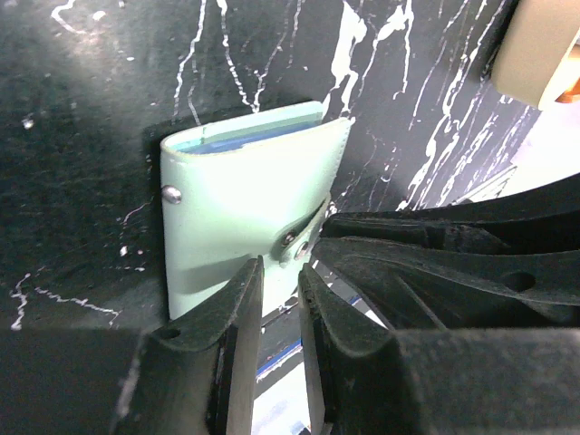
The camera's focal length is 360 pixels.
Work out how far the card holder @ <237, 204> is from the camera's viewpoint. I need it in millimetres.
122 millimetres
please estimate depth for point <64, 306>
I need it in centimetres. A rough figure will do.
12 centimetres
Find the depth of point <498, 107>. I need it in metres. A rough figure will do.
0.35 metres
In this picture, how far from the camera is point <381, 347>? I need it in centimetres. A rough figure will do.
4 centimetres
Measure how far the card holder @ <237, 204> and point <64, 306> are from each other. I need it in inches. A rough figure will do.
3 inches
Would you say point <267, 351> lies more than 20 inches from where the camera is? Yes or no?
no
